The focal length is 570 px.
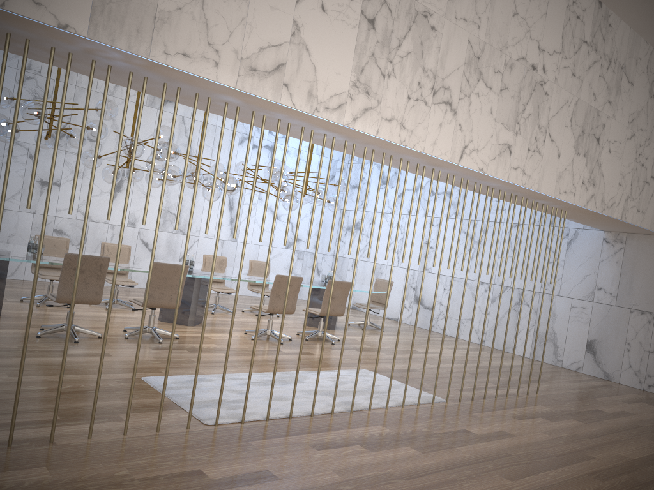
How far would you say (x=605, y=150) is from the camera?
7.41 meters

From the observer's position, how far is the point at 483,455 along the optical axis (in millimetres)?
4704

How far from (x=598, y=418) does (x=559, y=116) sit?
3572 mm

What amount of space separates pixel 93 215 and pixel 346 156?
672cm

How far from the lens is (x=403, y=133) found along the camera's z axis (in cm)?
500

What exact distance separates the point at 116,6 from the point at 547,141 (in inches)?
194

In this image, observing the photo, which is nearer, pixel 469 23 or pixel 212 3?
pixel 212 3

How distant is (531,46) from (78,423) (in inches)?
222

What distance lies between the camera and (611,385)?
29.6ft

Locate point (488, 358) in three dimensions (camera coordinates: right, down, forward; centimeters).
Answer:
(282, 197, 986)

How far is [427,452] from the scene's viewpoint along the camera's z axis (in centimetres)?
455

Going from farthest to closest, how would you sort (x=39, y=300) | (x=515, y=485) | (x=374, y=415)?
(x=39, y=300), (x=374, y=415), (x=515, y=485)

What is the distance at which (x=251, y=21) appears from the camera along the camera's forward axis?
12.9 feet

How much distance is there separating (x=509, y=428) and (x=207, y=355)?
137 inches

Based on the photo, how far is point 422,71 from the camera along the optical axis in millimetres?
5074

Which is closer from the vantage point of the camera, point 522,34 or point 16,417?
point 16,417

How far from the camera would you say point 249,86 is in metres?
3.98

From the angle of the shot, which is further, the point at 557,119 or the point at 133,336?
the point at 133,336

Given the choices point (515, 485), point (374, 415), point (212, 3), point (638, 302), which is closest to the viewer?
point (212, 3)

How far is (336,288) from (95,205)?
5.44 m

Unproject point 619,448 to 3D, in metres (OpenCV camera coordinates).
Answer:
(2.86, 1.99, 5.54)

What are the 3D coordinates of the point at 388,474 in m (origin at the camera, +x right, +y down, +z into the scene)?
(0.43, 1.61, 3.98)

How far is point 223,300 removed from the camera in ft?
39.4
